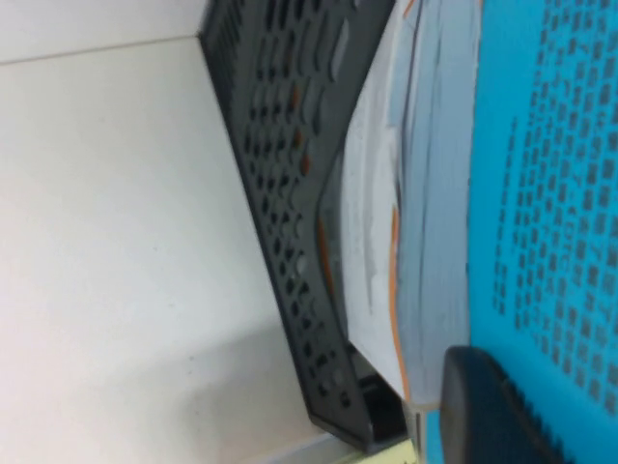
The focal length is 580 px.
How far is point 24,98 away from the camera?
14.28 inches

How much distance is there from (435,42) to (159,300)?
0.290 metres

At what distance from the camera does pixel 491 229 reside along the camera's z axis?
0.114 metres

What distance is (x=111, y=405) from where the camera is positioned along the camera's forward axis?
1.166 feet

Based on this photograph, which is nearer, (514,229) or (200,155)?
(514,229)

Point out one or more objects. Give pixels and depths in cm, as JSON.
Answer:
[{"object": "cyan cover", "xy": [546, 193], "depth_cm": 9.4}]

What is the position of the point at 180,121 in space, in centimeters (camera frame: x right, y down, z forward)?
(-8.4, -8.0, 39.3)

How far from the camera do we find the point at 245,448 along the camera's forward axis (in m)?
0.373

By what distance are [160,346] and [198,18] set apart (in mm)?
213

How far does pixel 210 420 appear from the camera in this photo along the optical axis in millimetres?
371

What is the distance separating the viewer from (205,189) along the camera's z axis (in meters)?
0.392

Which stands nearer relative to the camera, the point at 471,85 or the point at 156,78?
the point at 471,85

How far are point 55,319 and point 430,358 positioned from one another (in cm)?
28.3

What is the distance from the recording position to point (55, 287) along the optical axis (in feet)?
1.163

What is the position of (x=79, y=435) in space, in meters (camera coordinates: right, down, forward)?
(-0.133, 0.116, 0.348)

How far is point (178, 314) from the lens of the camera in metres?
0.375

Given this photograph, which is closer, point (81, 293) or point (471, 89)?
point (471, 89)

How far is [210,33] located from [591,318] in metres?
0.345
